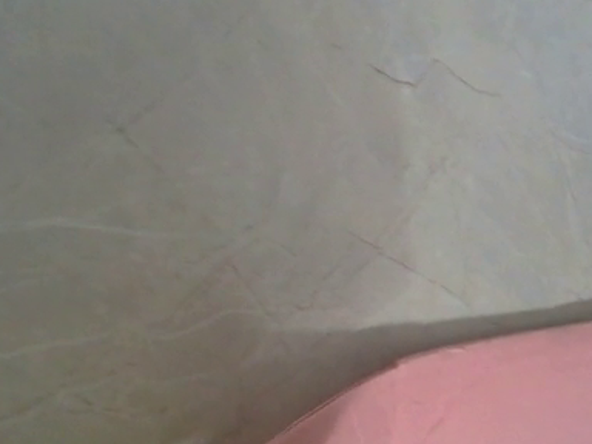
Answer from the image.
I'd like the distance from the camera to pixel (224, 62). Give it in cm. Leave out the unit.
9.8
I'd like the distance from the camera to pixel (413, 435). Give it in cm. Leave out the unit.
12.0
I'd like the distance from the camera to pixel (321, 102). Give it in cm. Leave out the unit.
10.6
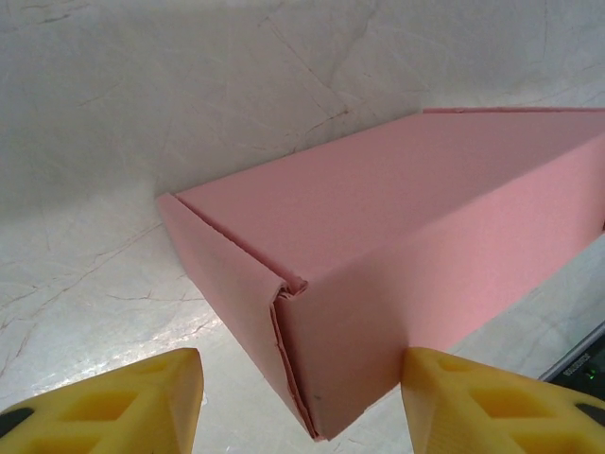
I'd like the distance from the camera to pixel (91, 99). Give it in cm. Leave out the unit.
13.5
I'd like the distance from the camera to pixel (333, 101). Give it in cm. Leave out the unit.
18.5
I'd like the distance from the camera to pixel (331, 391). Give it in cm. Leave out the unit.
8.2
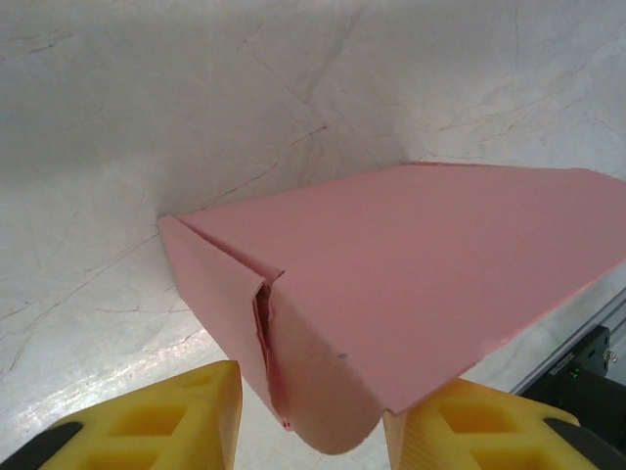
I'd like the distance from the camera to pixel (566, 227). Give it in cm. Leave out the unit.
11.4
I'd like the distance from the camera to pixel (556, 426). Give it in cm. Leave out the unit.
6.0
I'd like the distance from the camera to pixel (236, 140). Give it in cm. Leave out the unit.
18.2
